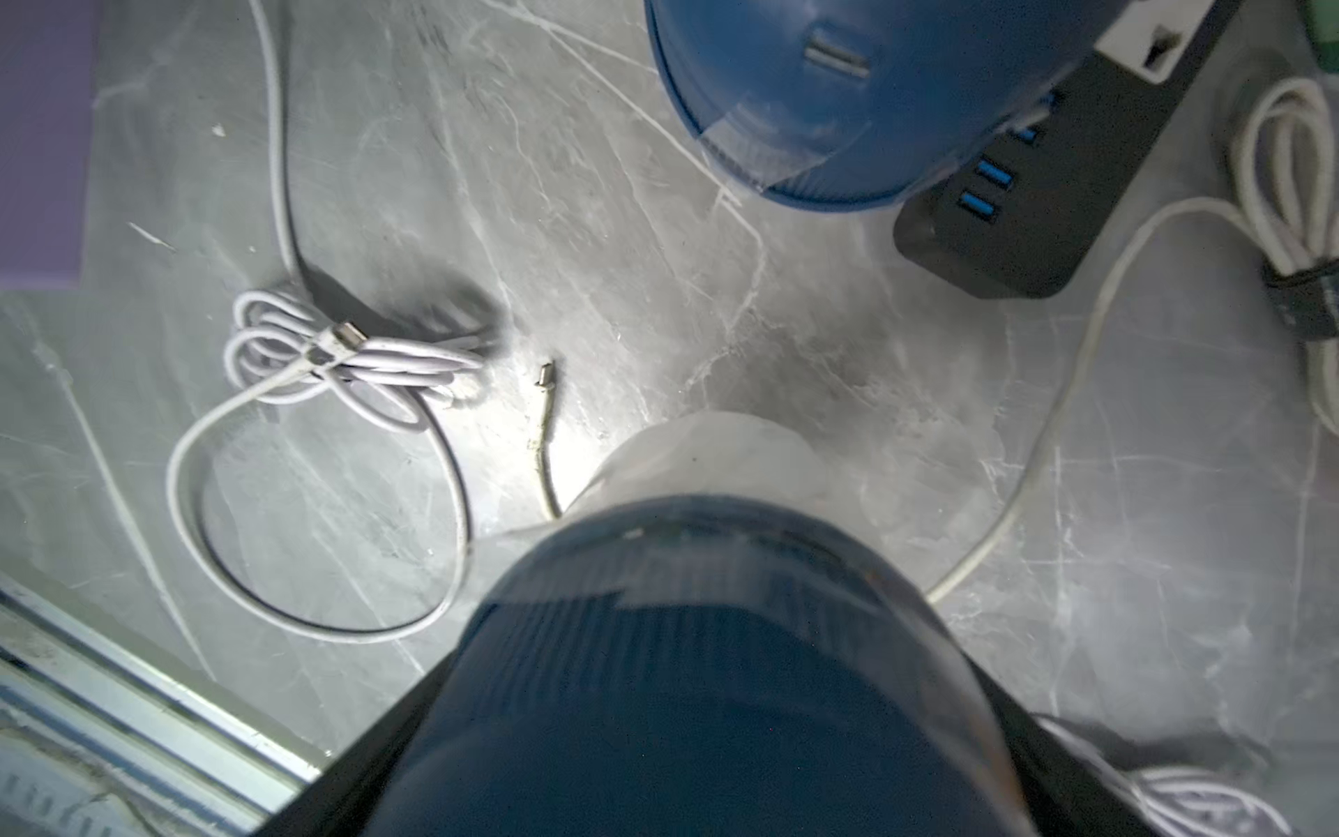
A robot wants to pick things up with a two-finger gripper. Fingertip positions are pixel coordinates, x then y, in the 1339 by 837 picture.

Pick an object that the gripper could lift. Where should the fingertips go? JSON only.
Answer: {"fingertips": [[185, 408], [230, 462]]}

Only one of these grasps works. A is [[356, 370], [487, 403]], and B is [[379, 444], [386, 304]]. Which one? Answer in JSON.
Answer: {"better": "B", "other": "finger_hits_object"}

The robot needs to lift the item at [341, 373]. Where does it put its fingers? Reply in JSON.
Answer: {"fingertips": [[360, 292], [361, 442]]}

